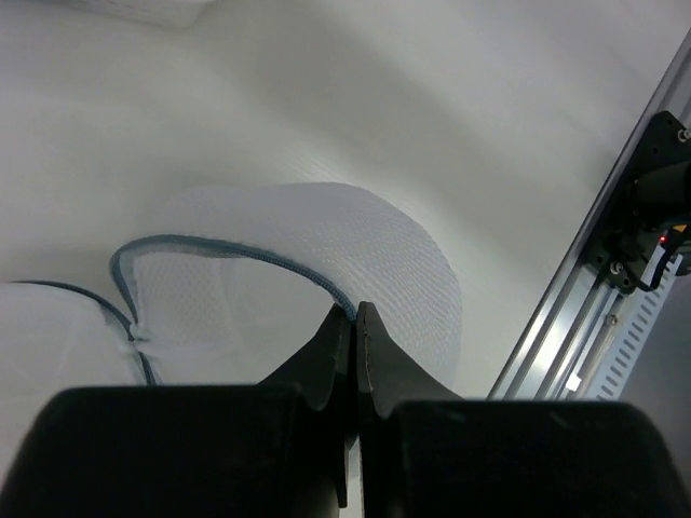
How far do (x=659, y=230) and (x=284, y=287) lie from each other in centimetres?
38.3

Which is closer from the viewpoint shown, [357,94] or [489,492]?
[489,492]

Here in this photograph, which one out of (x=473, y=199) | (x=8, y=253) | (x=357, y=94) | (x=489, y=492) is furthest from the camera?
(x=473, y=199)

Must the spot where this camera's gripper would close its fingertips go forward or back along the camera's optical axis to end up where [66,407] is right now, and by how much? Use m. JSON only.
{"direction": "back", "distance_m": 0.115}

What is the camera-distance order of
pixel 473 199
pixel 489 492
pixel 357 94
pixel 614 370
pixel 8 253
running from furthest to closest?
pixel 614 370, pixel 473 199, pixel 357 94, pixel 8 253, pixel 489 492

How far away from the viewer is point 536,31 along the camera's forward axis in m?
0.411

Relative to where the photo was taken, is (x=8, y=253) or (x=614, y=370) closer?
(x=8, y=253)

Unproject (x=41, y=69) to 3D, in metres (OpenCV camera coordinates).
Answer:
(-0.214, -0.132, 0.289)

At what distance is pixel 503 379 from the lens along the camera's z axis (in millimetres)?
387

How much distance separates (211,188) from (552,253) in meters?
0.318

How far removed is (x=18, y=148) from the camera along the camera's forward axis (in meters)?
0.283

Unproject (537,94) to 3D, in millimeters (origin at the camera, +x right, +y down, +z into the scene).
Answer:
(182, -162, 409)

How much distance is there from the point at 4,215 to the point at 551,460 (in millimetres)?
354

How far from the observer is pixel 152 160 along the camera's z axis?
0.307 metres

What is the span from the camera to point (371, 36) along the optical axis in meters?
0.360

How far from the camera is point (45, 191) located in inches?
11.31

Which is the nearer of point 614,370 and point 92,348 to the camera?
point 92,348

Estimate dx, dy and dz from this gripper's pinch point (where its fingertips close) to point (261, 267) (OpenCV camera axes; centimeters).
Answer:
(-6.6, -1.4, 15.6)

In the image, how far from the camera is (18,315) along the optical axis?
27.7 cm

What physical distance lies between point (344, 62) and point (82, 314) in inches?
11.00

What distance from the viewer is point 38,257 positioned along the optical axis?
0.285m

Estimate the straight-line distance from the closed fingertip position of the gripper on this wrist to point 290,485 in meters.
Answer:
0.111

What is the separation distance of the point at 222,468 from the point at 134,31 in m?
0.364

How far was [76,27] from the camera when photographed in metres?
0.296

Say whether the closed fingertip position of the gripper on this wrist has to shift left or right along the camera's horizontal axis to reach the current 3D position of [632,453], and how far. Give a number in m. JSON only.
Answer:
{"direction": "right", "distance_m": 0.020}

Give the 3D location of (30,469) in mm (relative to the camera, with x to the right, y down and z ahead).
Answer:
(-24, 15, 31)

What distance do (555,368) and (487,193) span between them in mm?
181
